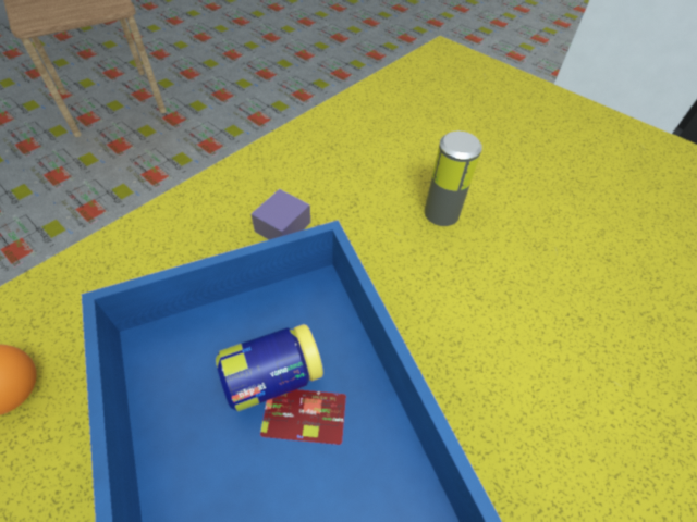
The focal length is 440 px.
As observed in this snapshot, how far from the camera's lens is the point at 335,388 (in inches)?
19.48

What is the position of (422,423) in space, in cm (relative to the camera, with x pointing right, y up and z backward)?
(7.2, -16.1, -43.7)

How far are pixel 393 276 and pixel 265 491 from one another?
297 millimetres

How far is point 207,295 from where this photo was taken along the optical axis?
0.54 m

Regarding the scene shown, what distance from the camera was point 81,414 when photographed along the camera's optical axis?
47.2 cm

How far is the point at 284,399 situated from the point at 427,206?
335mm

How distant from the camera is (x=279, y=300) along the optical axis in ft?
1.85

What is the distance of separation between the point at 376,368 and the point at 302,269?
162mm

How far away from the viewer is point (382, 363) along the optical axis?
0.51 m

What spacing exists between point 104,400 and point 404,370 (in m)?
0.29

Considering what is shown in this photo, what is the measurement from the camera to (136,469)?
0.44 m

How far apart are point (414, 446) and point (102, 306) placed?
1.212 ft

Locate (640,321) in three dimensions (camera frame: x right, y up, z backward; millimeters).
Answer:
(369, -77, -563)

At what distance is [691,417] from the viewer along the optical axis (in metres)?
0.49

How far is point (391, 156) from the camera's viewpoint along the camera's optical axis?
748 millimetres

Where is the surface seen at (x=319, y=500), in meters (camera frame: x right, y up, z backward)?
(-0.028, -0.232, -0.426)

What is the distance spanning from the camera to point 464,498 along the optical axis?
387 millimetres

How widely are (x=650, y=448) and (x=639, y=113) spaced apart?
1711mm
